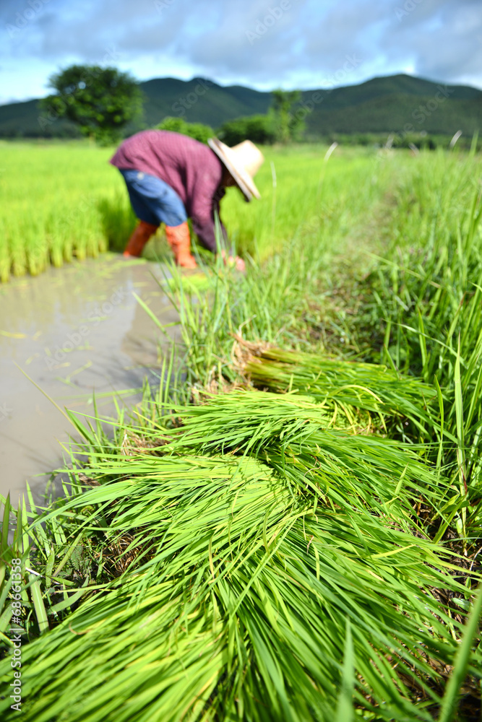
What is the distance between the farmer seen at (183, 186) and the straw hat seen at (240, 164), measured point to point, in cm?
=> roughly 37.0cm
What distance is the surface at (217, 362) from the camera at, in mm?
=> roughly 1365mm
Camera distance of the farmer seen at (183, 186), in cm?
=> roughly 252.3cm
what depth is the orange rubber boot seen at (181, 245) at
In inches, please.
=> roughly 98.9in
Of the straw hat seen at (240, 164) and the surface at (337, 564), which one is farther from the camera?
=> the straw hat seen at (240, 164)
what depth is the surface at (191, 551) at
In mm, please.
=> roughly 825mm
